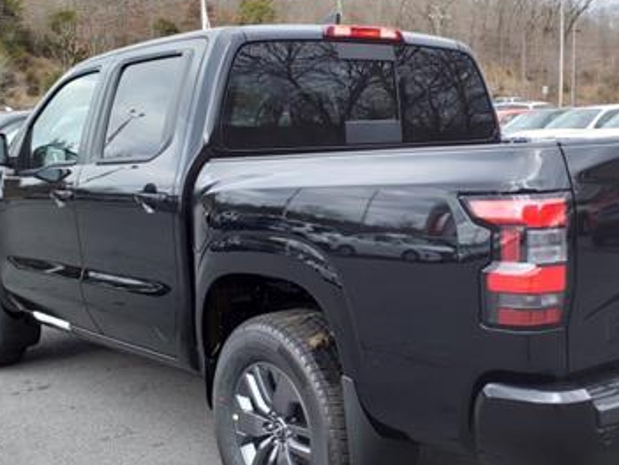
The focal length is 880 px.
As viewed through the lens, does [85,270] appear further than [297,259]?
Yes

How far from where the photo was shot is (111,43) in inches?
2237

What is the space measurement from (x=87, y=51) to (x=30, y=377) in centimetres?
5234

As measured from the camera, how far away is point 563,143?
2.36 metres

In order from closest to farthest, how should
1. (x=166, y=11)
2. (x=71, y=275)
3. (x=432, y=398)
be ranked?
(x=432, y=398) → (x=71, y=275) → (x=166, y=11)

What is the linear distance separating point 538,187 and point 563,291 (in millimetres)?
290

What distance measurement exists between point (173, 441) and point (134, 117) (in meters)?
1.64

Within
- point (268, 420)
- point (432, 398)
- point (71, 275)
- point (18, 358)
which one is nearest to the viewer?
point (432, 398)

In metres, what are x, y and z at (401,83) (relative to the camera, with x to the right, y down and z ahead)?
(0.44, -0.71, 4.24)

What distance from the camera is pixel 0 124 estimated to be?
12.5 metres

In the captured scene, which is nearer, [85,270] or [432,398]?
[432,398]

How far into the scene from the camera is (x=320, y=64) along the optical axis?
4.00 metres

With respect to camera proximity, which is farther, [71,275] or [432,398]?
[71,275]

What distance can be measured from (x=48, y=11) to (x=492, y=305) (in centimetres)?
5771

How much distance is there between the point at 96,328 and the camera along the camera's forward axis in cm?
463

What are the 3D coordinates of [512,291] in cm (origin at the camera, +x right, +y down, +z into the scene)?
(55, 16, 234)

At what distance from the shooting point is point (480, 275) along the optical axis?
240 centimetres

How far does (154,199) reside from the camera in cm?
384

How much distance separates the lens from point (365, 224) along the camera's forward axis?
8.95 ft

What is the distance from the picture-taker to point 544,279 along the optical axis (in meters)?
2.32

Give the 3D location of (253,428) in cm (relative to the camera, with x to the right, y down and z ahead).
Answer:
(-22, 76, 339)

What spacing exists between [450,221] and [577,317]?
442mm

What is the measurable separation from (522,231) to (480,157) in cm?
26
